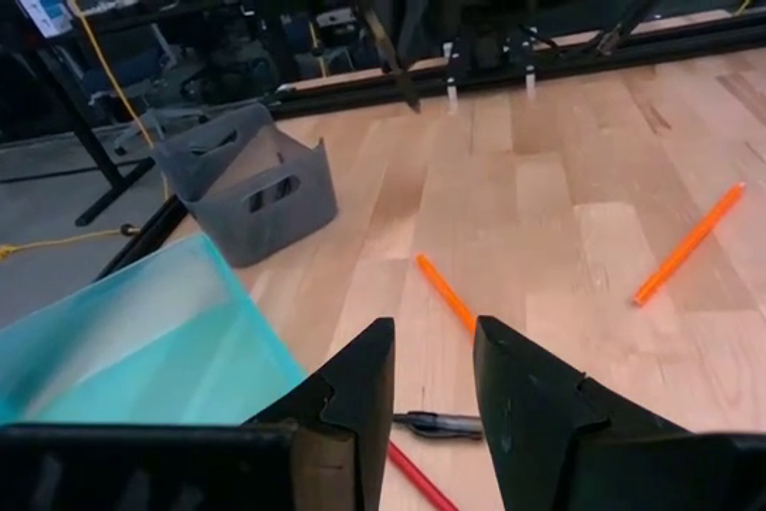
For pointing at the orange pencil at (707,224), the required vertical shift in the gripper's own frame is down.
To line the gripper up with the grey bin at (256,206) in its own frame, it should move 139 mm left and 42 mm down.
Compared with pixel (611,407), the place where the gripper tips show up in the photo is higher.
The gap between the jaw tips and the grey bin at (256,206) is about 349 mm.
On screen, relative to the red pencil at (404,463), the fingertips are higher.
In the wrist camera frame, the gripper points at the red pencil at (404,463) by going down.
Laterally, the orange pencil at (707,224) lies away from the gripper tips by 227 mm right.
